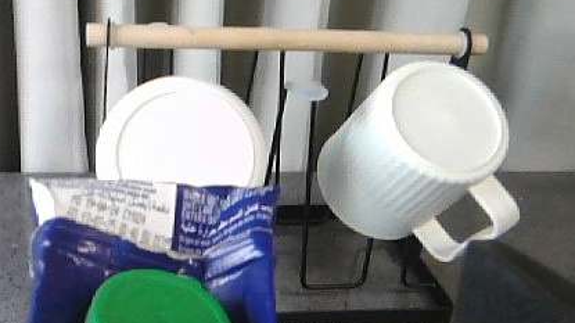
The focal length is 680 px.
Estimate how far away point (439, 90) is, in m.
0.375
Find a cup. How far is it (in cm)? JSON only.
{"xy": [424, 142], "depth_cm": 35.9}
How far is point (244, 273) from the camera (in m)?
0.157
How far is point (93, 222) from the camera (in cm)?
16.2
